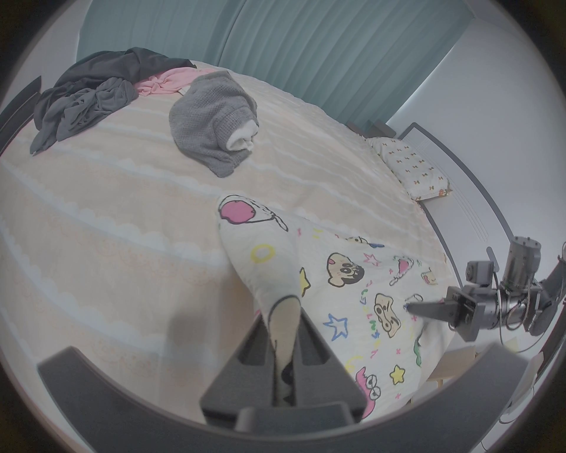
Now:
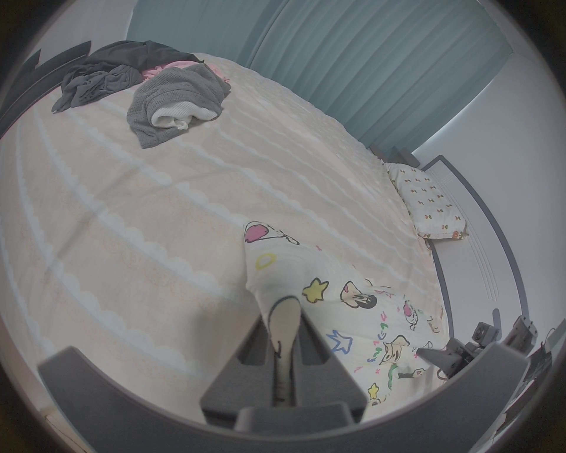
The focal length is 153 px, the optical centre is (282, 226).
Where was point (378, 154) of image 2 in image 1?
[357, 131]
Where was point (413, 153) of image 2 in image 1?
[387, 123]
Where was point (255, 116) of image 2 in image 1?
[278, 123]
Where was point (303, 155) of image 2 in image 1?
[331, 156]
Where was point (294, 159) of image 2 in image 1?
[329, 162]
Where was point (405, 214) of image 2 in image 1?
[398, 184]
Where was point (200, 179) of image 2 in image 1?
[303, 201]
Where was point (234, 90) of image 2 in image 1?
hidden
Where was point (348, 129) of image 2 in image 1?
[324, 112]
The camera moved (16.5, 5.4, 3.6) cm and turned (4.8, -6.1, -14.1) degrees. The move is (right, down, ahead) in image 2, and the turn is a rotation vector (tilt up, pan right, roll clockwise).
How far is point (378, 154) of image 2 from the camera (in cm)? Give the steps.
Same point in image 1: (357, 131)
Lens distortion: too large to triangulate
Depth ≈ 122.2 cm
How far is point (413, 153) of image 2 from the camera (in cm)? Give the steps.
Same point in image 1: (387, 123)
Lens distortion: too large to triangulate
Depth ≈ 114.7 cm
